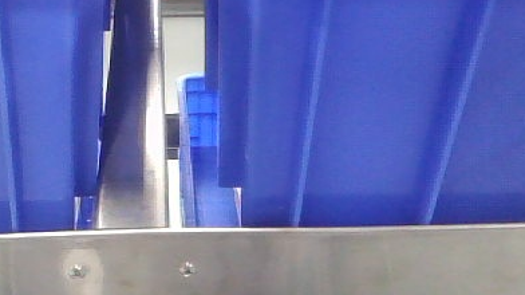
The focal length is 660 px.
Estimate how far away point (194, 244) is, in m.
0.336
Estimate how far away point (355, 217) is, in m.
0.345
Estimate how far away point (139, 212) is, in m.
0.345
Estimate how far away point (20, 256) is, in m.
0.337
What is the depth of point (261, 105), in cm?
30.5
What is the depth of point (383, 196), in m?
0.339
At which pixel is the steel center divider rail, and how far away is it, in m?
(133, 192), 0.358 m
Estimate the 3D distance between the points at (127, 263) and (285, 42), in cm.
14.3
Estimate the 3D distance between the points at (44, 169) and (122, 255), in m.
0.061
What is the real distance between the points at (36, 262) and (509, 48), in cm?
24.8
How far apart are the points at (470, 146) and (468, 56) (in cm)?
5.9
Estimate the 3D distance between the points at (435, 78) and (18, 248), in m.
0.218
